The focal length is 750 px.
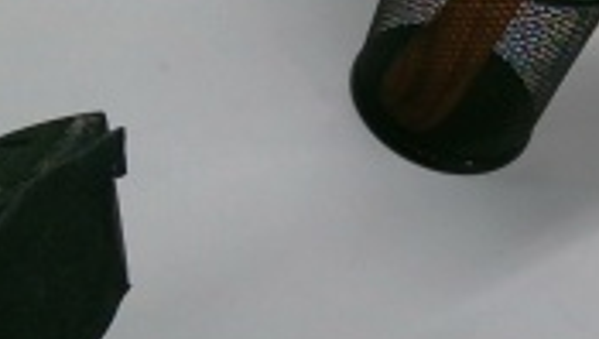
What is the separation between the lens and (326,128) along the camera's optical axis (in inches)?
11.83

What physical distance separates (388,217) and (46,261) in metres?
0.208

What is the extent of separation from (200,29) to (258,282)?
122 mm

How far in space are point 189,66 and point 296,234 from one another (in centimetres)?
8.6

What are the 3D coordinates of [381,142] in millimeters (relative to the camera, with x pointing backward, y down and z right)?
(-301, -11, 34)

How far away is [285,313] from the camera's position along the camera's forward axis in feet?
0.820

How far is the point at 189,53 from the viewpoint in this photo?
0.313 meters

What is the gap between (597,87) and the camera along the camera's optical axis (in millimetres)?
345

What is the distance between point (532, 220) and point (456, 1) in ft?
0.332

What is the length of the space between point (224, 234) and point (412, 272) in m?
0.067

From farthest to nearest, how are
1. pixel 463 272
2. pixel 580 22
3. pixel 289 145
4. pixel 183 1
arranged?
pixel 183 1 > pixel 289 145 > pixel 463 272 > pixel 580 22

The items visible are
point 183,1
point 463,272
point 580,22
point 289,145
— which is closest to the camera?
point 580,22

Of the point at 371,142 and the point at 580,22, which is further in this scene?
the point at 371,142

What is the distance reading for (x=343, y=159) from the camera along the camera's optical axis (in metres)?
0.293

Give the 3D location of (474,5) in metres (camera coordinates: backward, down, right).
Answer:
(-0.234, -0.054, 0.057)

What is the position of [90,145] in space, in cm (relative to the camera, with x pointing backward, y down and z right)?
(-8.7, -0.3, -2.2)

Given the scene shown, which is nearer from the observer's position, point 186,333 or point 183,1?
point 186,333

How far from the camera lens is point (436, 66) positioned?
26.2 cm

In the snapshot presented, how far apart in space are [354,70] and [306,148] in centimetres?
4.6

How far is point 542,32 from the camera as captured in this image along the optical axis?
236 mm

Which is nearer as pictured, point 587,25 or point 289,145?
point 587,25

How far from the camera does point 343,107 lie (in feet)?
1.013

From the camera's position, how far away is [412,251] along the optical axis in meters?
0.272
